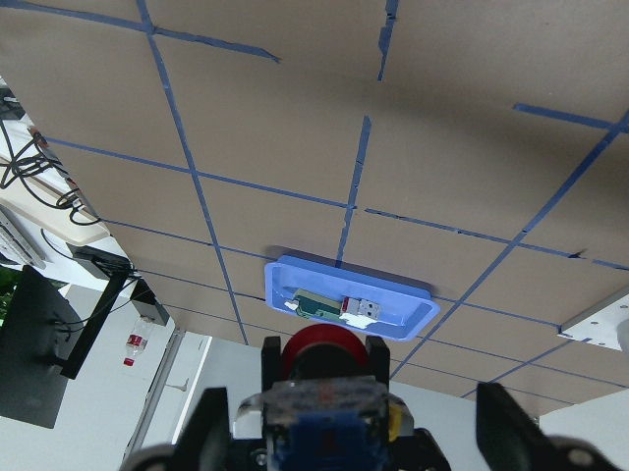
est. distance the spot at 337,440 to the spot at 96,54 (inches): 20.9
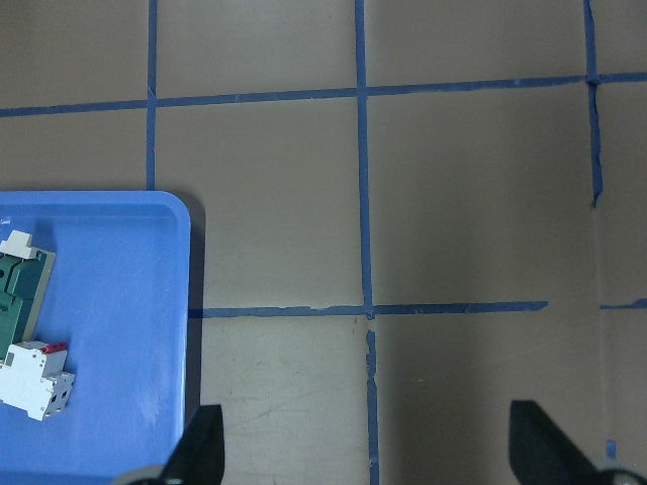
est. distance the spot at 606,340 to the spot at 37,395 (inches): 23.4
